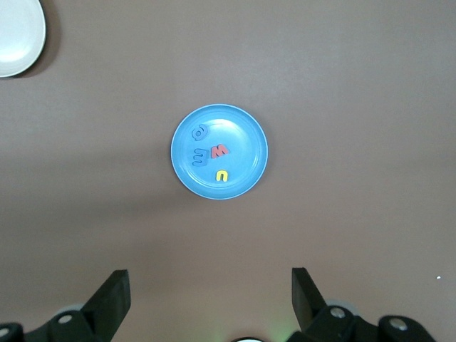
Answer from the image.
The real-world width of the blue plate is close to 19.6 cm.
Looking through the camera, the blue plate is about 57.6 cm away.
